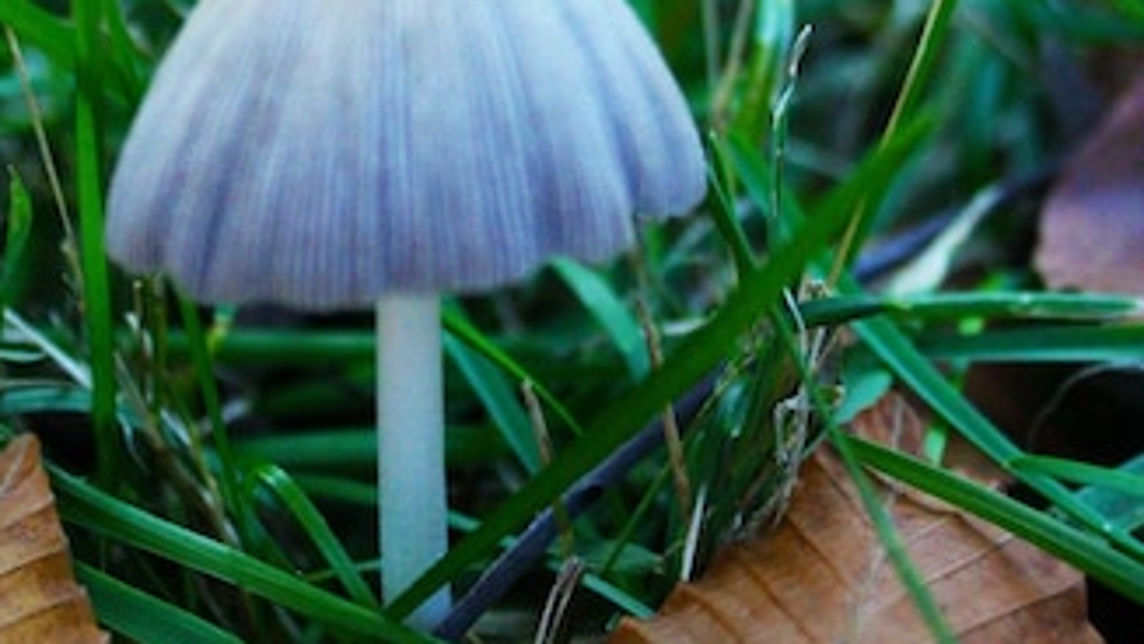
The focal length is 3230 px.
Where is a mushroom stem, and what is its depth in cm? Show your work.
Pixel: (411, 446)
Edges: (407, 292), (418, 624)
Size in the image = sqrt((418 - 407)**2 + (624 - 292)**2) = 332 px
Real size ~ 1.7 cm
Distance = focal length * real size / size in the image = 3230 * 1.7 / 332 = 16.5 cm
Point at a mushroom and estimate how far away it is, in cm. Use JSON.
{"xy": [400, 127], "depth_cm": 14.5}
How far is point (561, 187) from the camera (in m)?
0.147
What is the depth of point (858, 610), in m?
0.155
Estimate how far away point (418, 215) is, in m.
0.144
